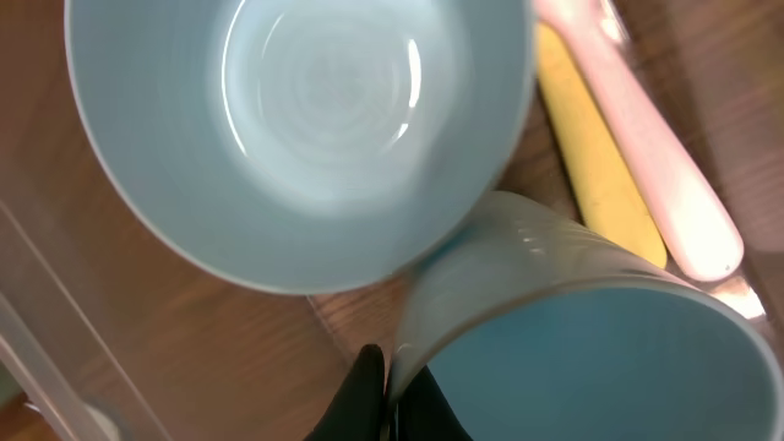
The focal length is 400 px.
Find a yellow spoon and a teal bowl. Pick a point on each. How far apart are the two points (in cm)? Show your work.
Yellow spoon: at (616, 216), depth ≈ 14.3 cm
Teal bowl: at (303, 124), depth ≈ 15.0 cm
Offset in the image plane ≈ 12.0 cm
Depth offset = 15.0 - 14.3 = 0.7 cm
Distance = √(offset in the image plane² + depth offset²) = √(12.0² + 0.7²) = 12.0 cm
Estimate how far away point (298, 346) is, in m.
0.192
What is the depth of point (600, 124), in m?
0.139
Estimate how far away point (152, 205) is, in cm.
11.6
